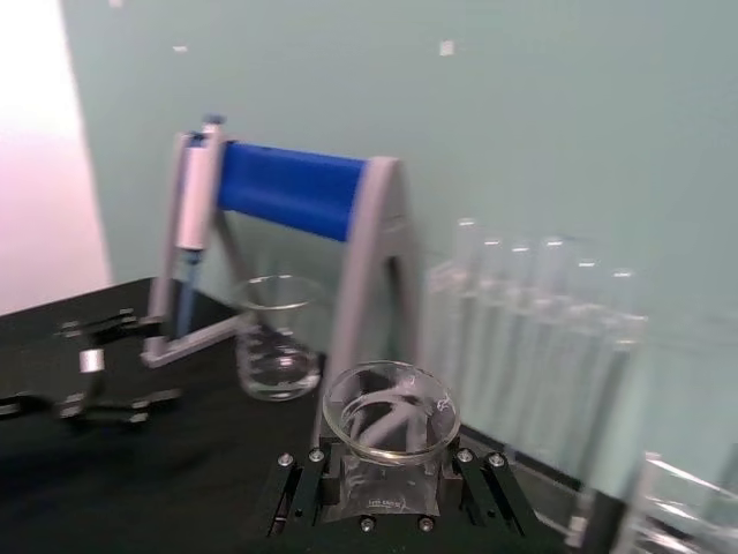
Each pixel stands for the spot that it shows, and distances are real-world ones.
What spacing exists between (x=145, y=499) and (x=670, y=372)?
1.395 ft

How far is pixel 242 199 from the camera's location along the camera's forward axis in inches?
17.63

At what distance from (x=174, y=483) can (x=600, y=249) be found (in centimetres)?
39.7

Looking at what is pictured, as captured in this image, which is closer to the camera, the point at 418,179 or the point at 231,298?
the point at 418,179

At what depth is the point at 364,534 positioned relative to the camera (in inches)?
3.92

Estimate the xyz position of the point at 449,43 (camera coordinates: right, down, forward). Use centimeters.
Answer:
(7.0, -19.7, 38.0)

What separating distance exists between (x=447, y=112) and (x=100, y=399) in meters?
0.354

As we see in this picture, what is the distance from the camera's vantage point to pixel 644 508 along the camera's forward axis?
35.8 cm

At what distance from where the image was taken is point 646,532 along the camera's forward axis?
0.349m

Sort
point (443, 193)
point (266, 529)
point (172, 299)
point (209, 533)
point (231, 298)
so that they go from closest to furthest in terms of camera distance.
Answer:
point (266, 529)
point (209, 533)
point (443, 193)
point (172, 299)
point (231, 298)

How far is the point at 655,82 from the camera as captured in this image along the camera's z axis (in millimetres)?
297

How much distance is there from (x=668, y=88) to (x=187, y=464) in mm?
475

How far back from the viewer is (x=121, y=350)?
0.572 meters

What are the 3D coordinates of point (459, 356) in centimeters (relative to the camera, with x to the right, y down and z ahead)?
(9.2, 7.8, 44.9)

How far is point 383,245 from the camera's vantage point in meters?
0.366

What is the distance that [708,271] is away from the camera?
1.005ft

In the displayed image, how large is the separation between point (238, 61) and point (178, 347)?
36.2 cm

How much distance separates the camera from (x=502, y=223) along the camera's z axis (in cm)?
39.4

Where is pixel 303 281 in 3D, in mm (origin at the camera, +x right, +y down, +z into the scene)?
(-71, 4, 522)

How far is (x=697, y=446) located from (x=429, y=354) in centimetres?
21.3

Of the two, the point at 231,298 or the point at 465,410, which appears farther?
the point at 231,298

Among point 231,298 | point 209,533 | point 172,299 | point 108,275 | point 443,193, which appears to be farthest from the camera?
point 108,275

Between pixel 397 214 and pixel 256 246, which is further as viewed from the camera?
pixel 256 246
